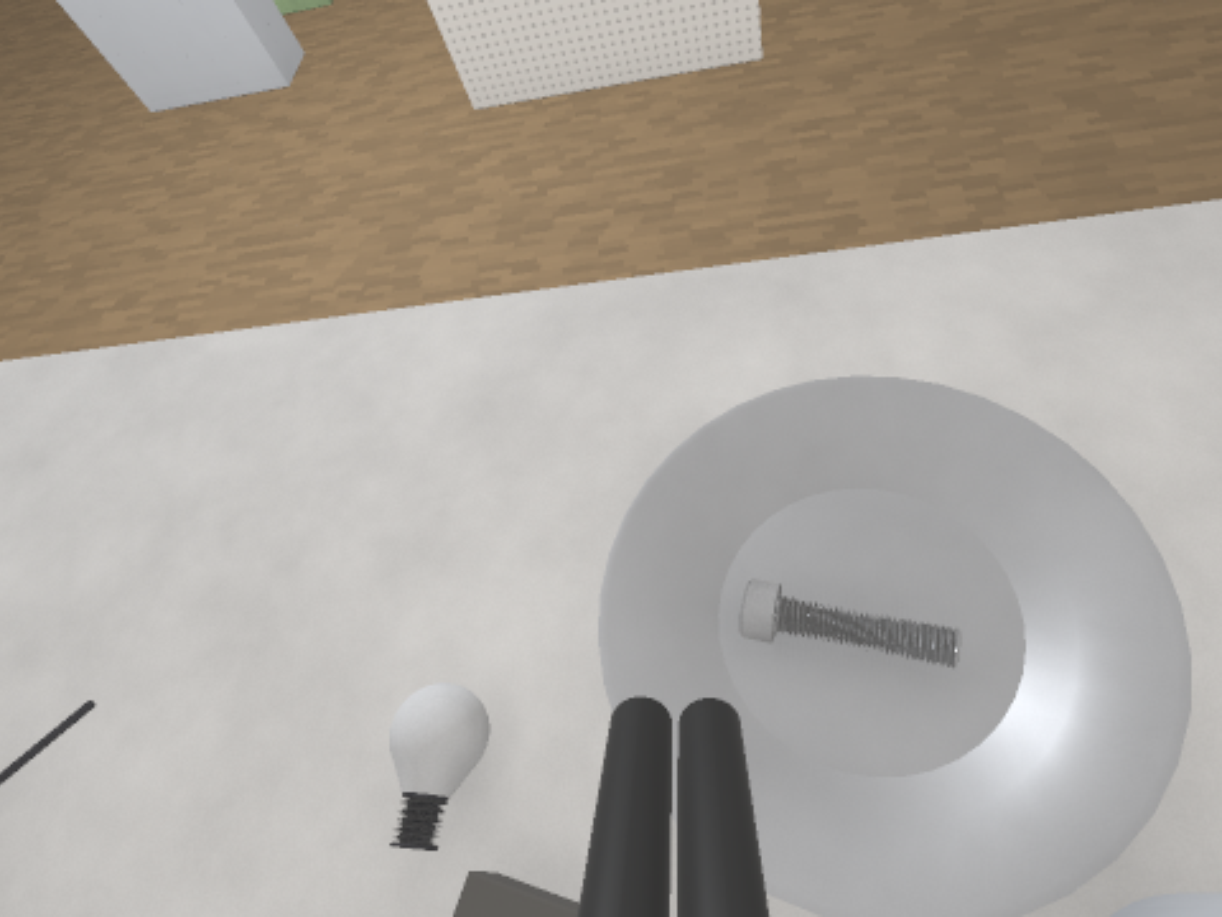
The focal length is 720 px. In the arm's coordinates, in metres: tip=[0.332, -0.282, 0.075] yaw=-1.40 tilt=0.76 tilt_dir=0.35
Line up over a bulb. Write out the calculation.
Bulb: pixel (434, 755)
Going straight down, the gripper lands at: (722, 798)
Gap right in the picture ≈ -0.082 m
Gap up in the picture ≈ 0.010 m
Picture right, in the arm's axes = (cos(yaw), sin(yaw)) = (cos(-1.40), sin(-1.40)) = (0.170, -0.985)
Picture up, in the arm's axes = (-sin(yaw), cos(yaw)) = (0.985, 0.170)
Move = gap right × picture right + gap up × picture up = -0.082 × (0.170, -0.985) + 0.010 × (0.985, 0.170) = (-0.004, 0.082) m
Target = tip + move = (0.332, -0.282) + (-0.004, 0.082) = (0.328, -0.200) m
Length of the move = √((-0.004)² + 0.082²) = 0.082 m
Lined up to begin with (within 0.02 m)? 0.082 ≥ 0.02, so no
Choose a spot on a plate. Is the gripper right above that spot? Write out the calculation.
Plate: pixel (889, 732)
Going straight down, the gripper lands at: (722, 798)
Gap right in the picture ≈ 0.048 m
Gap up in the picture ≈ 0.019 m
Picture right, in the arm's axes = (cos(yaw), sin(yaw)) = (cos(-1.40), sin(-1.40)) = (0.170, -0.985)
Picture up, in the arm's axes = (-sin(yaw), cos(yaw)) = (0.985, 0.170)
Move = gap right × picture right + gap up × picture up = 0.048 × (0.170, -0.985) + 0.019 × (0.985, 0.170) = (0.027, -0.044) m
Target = tip + move = (0.332, -0.282) + (0.027, -0.044) = (0.359, -0.326) m
Length of the move = √(0.027² + (-0.044)²) = 0.052 m
Lined up (within 0.02 m)? 0.052 ≥ 0.02, so no
